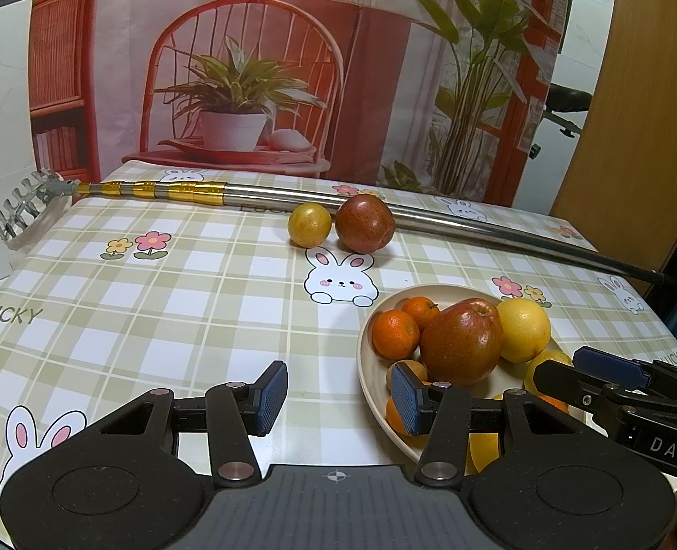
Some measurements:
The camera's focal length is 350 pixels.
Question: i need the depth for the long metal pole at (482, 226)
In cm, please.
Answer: Around 42 centimeters.

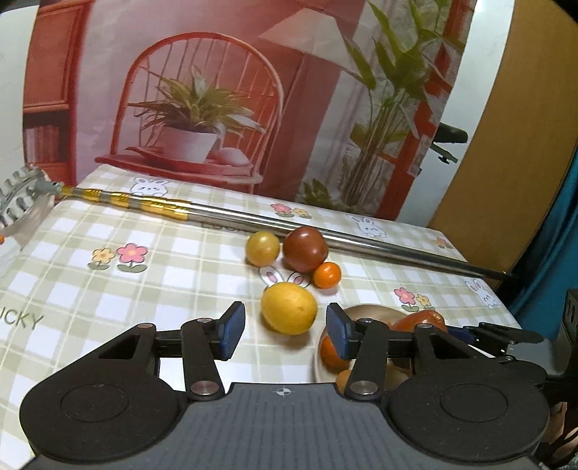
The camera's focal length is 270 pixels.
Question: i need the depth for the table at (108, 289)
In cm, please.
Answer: Around 24 centimeters.

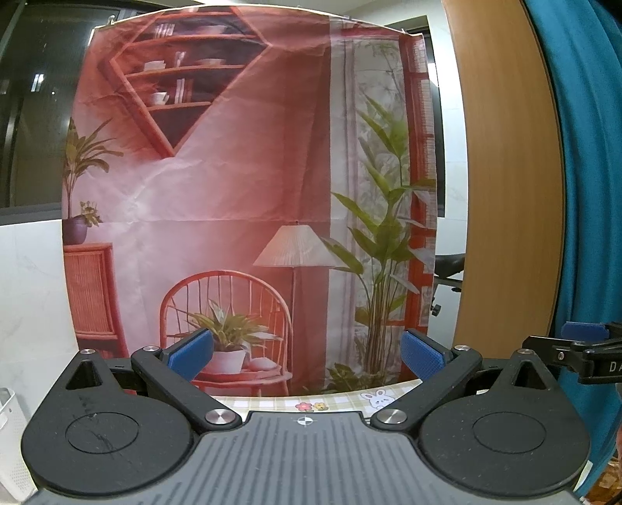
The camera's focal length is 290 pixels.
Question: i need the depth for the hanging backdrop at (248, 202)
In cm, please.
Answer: Around 75 centimeters.

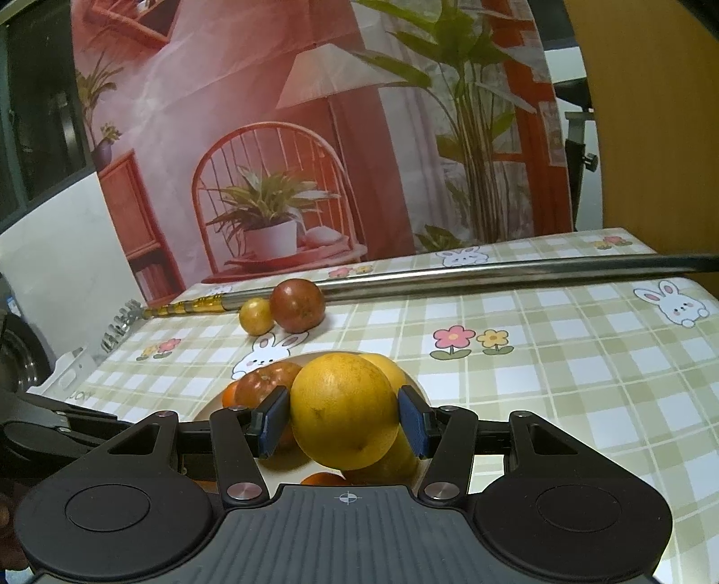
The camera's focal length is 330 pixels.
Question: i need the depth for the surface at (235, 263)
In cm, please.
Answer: Around 86 centimeters.

